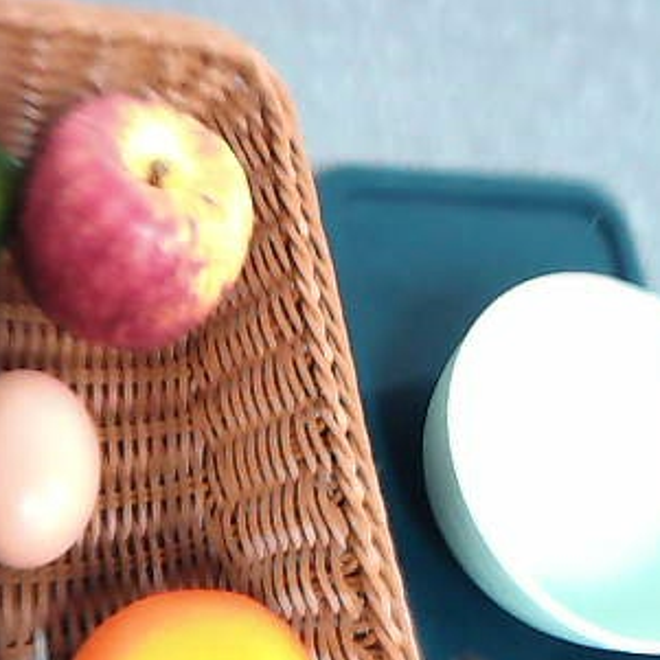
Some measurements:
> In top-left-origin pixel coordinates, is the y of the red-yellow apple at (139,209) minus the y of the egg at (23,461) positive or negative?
negative
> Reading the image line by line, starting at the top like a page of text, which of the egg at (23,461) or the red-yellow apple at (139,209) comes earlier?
the red-yellow apple
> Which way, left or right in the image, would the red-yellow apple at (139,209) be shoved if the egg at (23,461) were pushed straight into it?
right
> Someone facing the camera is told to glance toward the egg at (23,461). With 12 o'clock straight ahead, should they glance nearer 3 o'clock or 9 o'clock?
3 o'clock
